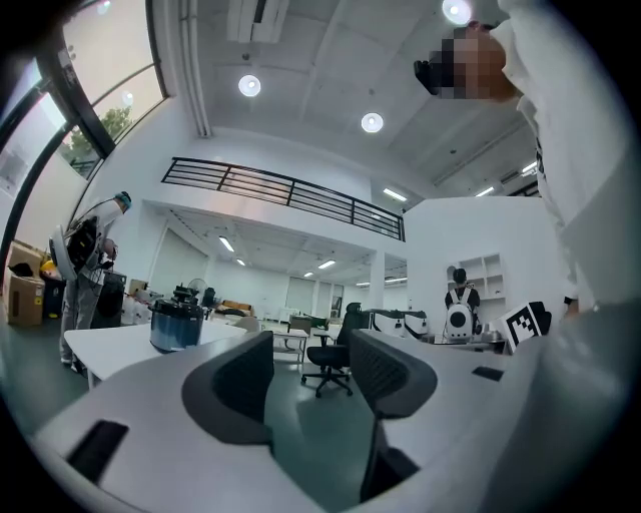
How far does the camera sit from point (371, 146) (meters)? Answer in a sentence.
The distance between the lens and point (371, 146) is 4.322 m.
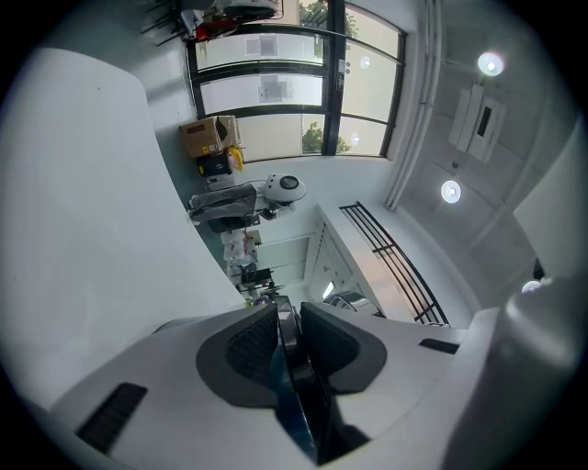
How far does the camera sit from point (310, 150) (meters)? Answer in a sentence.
The distance between the lens and point (310, 150) is 2.848 m.
